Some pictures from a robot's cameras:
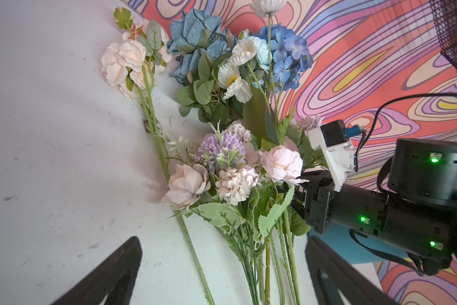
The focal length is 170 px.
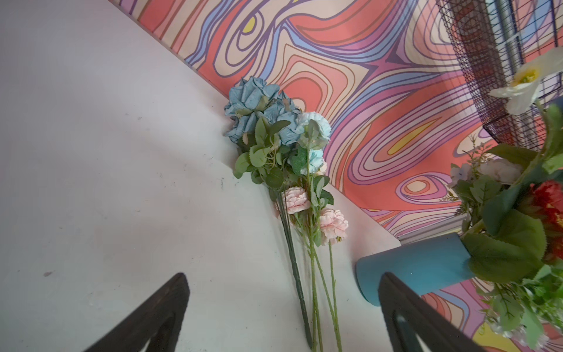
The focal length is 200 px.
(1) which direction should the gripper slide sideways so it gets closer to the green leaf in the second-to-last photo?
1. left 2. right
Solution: 1
